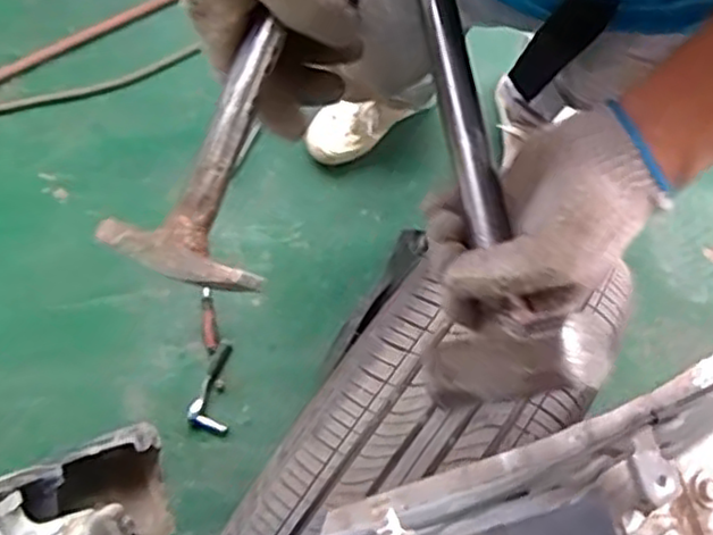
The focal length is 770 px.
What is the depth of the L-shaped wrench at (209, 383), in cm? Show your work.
Edges: (223, 341), (218, 437)
Physical size across the view ≈ 16.3 cm
Apparent size = sqrt((223 - 218)^2 + (437 - 341)^2) = 96 px
Distance = focal length * physical size / apparent size = 770 * 16.3 / 96 = 130.7 cm
